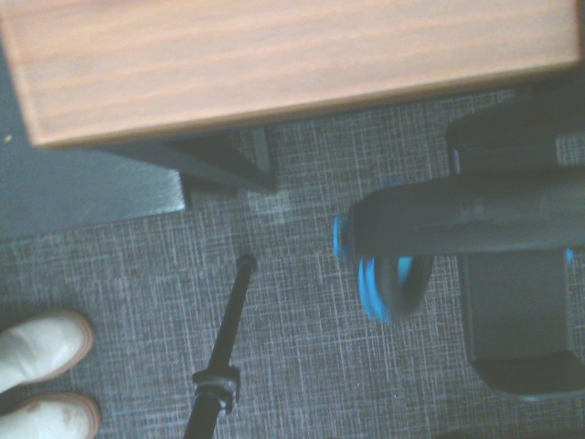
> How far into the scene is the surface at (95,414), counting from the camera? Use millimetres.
It's roughly 923 millimetres from the lens.
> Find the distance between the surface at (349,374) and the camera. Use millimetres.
Depth: 903 millimetres.
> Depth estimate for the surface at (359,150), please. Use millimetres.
The surface at (359,150) sits about 888 millimetres away.
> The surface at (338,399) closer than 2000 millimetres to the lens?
yep
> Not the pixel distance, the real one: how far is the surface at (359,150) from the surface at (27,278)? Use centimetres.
Straight line: 58.4 centimetres.
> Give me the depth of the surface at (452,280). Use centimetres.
Looks like 89.5 centimetres.
